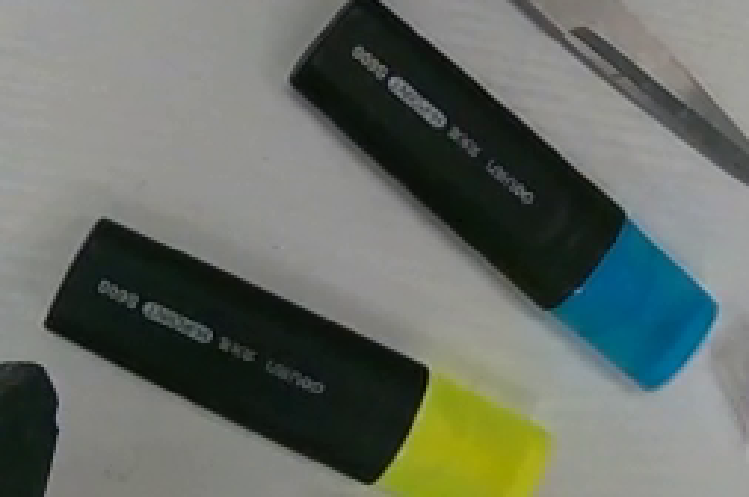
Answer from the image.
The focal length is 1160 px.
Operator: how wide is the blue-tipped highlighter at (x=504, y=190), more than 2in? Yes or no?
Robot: No.
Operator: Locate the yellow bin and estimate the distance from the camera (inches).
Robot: Not in this picture.
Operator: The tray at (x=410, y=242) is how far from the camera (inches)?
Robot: Can't see any tray.
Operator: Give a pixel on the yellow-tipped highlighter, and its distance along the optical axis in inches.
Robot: (x=297, y=377), 8.9in
